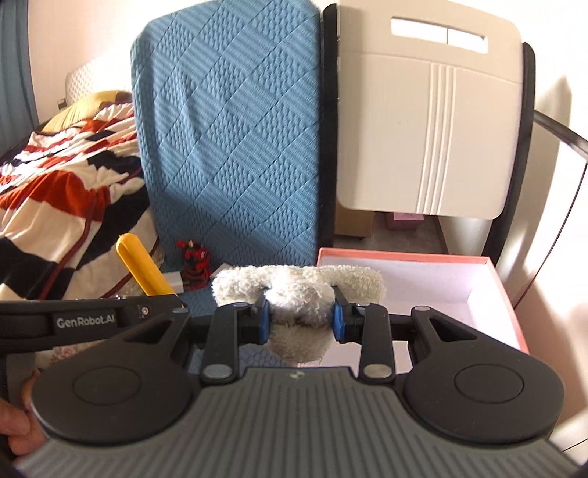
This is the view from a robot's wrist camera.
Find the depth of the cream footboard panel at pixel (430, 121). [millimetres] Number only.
326

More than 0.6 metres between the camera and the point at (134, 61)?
nope

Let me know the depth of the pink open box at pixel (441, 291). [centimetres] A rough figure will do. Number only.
42

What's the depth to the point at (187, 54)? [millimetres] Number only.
363

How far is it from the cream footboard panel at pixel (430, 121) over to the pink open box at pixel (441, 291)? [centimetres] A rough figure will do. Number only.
29

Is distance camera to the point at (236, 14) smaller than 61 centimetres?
yep

